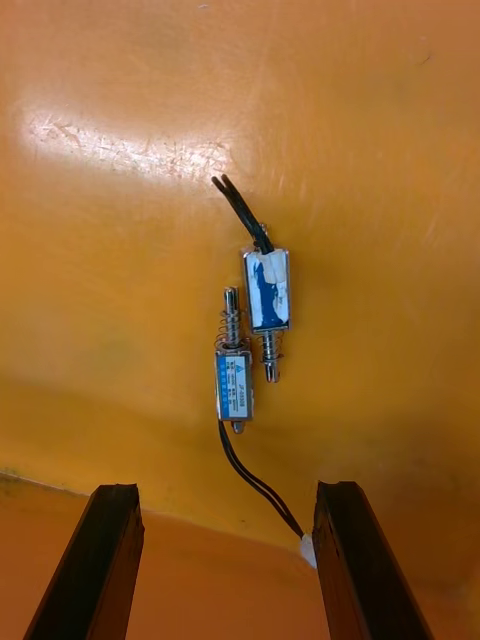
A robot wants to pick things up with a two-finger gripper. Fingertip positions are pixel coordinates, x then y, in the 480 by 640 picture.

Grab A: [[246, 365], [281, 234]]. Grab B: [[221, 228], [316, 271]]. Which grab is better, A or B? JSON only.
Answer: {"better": "B", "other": "slips"}

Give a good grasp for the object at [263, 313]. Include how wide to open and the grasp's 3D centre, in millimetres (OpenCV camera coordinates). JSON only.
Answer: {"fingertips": [[193, 234], [334, 351]], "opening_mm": 71, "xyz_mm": [14, -6, 151]}

